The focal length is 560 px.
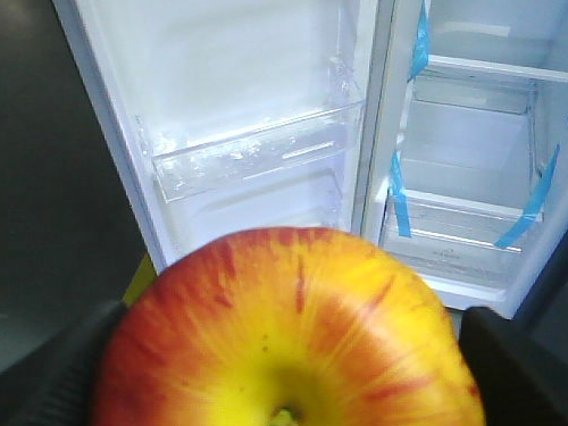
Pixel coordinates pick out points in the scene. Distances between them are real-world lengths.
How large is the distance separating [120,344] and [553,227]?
41.78 inches

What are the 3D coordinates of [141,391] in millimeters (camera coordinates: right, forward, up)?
(-23, 91, -28)

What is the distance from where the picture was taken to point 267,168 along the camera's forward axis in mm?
716

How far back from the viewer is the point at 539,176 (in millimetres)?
1106

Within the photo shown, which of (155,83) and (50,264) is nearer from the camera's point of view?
(155,83)

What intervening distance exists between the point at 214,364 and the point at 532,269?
1153 mm

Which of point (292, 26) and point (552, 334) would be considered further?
point (552, 334)

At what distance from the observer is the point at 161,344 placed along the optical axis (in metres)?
0.094

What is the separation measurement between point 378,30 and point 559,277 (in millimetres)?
619

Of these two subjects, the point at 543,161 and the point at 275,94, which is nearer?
the point at 275,94

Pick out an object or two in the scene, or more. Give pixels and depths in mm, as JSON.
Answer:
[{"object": "door", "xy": [241, 41], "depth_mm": 651}]

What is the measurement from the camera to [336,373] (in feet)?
0.300

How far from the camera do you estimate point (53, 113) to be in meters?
1.838

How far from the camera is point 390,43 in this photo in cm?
73.1

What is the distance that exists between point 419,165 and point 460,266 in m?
0.325

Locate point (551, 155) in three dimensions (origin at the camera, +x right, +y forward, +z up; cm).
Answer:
(50.6, 107.5, 11.0)

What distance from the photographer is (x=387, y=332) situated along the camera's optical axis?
9.2cm

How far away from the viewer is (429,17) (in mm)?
1215
